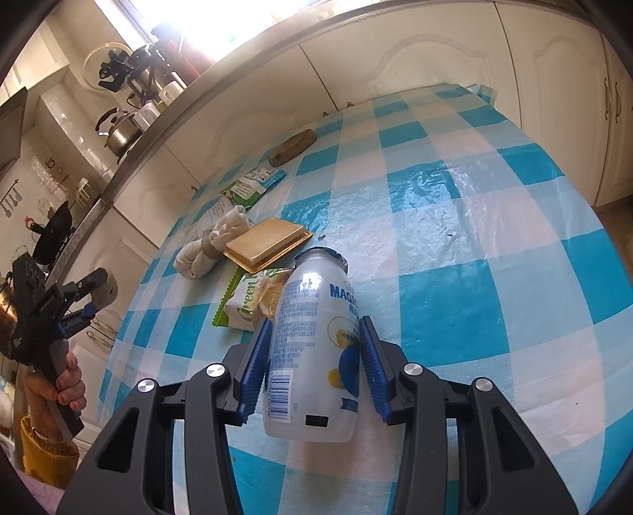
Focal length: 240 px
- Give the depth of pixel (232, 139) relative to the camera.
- 47.5 cm
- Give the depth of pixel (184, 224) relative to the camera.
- 41.3 cm
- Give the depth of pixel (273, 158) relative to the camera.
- 34.0 cm
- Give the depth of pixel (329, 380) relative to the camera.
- 8.4 cm
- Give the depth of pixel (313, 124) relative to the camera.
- 41.5 cm
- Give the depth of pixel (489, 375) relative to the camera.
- 8.2 cm
